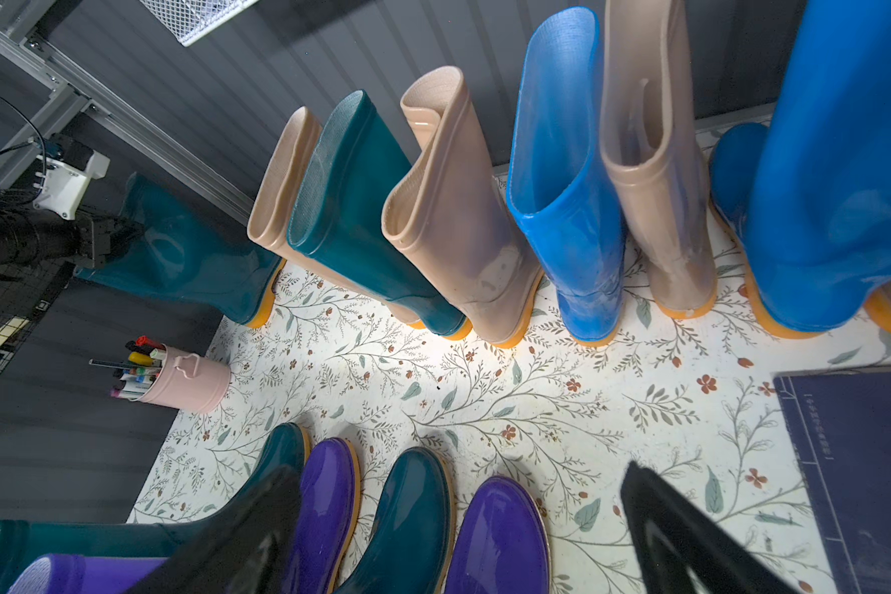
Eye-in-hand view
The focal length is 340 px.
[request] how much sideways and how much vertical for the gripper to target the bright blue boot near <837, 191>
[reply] 25cm right, 5cm up
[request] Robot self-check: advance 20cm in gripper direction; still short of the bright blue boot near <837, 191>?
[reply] no
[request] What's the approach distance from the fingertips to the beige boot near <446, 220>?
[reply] 18cm
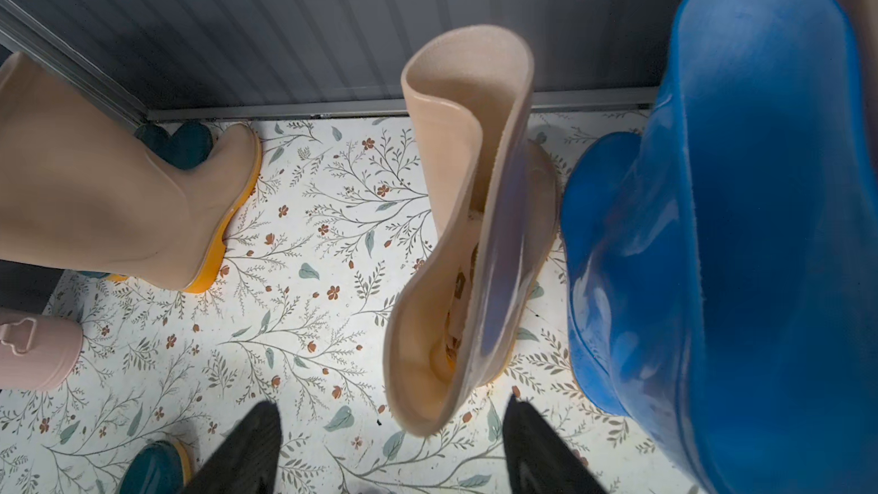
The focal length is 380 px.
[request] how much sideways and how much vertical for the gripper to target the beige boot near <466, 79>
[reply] 3cm right, 6cm up
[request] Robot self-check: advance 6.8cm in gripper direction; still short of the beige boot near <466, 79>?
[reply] yes
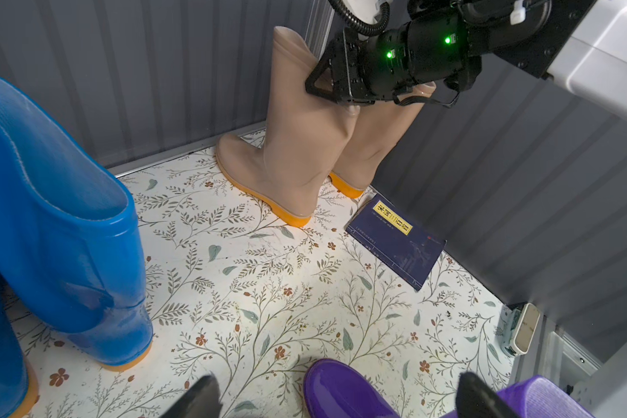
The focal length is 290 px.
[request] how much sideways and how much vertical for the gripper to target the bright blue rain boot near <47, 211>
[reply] 15cm left, 2cm up
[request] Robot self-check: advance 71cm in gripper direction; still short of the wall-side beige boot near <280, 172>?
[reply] no
